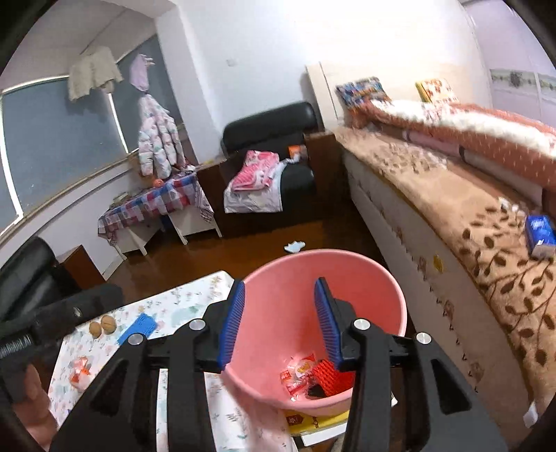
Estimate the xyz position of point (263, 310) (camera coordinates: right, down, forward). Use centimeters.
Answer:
(-2.4, 12.7, 31.6)

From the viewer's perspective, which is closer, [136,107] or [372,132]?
[372,132]

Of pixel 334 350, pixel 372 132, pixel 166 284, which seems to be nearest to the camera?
pixel 334 350

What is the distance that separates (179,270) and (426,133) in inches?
64.87

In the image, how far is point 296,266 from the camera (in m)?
0.324

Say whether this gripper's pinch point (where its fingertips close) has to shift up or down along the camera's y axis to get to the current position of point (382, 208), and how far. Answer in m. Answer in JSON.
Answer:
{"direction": "up", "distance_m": 0.114}

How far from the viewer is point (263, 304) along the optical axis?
1.036ft

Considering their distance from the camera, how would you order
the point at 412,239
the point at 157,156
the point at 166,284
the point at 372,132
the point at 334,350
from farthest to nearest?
the point at 157,156
the point at 166,284
the point at 372,132
the point at 412,239
the point at 334,350

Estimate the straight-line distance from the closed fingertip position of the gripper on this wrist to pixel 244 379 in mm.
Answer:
163

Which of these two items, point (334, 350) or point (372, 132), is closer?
point (334, 350)

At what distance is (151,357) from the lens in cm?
5.9

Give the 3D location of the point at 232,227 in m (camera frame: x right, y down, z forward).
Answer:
(-0.331, -0.014, 1.496)

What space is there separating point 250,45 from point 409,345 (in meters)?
2.187

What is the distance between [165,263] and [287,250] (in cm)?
103.6

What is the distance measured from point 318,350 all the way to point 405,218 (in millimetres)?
421

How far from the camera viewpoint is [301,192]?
4.227 feet

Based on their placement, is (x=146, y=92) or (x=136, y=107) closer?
(x=146, y=92)

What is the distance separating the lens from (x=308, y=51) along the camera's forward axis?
139.8cm

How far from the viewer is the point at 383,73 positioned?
1309 mm

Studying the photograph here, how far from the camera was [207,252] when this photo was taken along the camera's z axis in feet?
4.885

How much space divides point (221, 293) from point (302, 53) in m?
2.000

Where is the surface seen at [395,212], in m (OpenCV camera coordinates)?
(0.363, -0.051, 0.600)

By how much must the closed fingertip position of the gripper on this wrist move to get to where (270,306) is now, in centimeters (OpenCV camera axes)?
(-1.5, 8.7, 19.6)

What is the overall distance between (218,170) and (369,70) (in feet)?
4.941

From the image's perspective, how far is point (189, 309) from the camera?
0.328 meters

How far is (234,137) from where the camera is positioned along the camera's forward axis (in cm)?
168.0

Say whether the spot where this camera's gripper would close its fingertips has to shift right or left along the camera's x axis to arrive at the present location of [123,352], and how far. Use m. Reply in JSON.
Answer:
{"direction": "left", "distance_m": 0.058}
